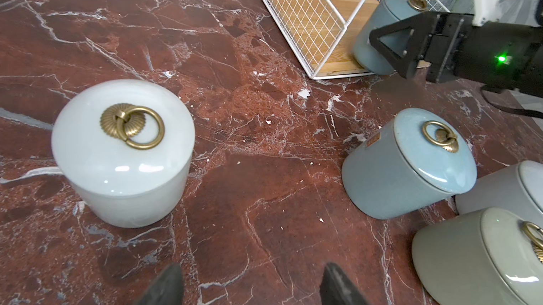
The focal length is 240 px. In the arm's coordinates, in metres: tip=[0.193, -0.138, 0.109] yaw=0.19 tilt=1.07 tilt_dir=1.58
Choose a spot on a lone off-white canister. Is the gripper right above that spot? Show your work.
Lone off-white canister: at (123, 153)
Spot straight below the gripper: (207, 289)
Offset right in the image ≈ -0.062 m
Offset up in the image ≈ 0.052 m
Image right, in the arm's axes = (cos(yaw), sin(yaw)) = (cos(0.19), sin(0.19)) = (0.982, 0.189)
Image up, in the arm's axes = (-sin(yaw), cos(yaw)) = (-0.189, 0.982)
Move = offset right × image right + offset up × image up = -0.062 × (0.982, 0.189) + 0.052 × (-0.189, 0.982) = (-0.071, 0.039) m
New position = tip + move = (0.193, -0.138) + (-0.071, 0.039) = (0.122, -0.099) m
Distance to move = √((-0.071)² + 0.039²) = 0.081 m
Lined up (within 0.02 m)? 0.081 ≥ 0.02, so no
